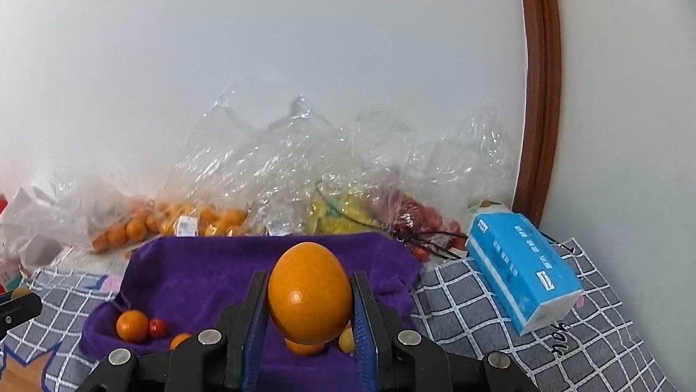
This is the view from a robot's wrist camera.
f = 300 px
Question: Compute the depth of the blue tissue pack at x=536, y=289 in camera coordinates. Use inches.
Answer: Approx. 9.1 inches

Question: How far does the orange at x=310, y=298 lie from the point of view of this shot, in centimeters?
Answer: Approx. 9.7 centimeters

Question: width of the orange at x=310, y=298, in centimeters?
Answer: Approx. 3.0 centimeters

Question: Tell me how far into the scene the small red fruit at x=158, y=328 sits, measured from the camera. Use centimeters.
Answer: Approx. 28.6 centimeters

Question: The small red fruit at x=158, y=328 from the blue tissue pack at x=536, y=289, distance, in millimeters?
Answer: Approx. 405 millimeters

